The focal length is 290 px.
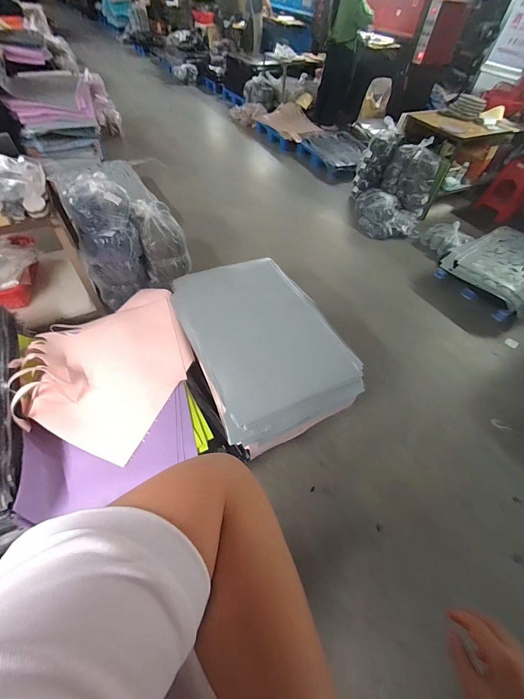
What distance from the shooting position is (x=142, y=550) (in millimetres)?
147

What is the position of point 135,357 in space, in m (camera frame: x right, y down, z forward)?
(-0.593, 0.038, 1.367)

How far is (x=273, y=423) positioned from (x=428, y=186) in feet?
7.76

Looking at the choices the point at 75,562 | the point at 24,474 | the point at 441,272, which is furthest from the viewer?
the point at 441,272

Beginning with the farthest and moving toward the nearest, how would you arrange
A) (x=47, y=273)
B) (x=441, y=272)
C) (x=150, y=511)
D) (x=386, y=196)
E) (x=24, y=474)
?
(x=386, y=196), (x=441, y=272), (x=47, y=273), (x=24, y=474), (x=150, y=511)

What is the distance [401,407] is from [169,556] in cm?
171.3

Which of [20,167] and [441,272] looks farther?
[441,272]

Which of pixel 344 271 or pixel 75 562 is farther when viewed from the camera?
pixel 344 271

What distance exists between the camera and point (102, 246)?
141.7 cm

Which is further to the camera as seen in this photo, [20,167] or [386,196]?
[386,196]

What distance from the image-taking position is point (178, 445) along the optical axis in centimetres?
111.4

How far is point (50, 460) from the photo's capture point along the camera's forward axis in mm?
1009

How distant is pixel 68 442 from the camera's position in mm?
1087

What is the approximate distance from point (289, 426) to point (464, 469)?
96.1 centimetres

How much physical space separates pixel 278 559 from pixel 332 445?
1.33m

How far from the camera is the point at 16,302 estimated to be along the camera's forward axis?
60.49 inches

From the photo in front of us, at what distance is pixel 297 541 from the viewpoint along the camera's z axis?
1.20 meters

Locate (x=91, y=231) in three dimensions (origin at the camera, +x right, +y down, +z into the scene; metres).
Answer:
(-0.809, -0.561, 1.387)

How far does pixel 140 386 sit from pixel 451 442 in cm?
153.1

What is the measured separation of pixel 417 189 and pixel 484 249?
0.75 meters

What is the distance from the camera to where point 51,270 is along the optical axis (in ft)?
5.69

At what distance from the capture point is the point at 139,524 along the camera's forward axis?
16.0 centimetres

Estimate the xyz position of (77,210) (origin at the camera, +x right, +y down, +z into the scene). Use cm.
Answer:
(-83.3, -63.1, 132.2)
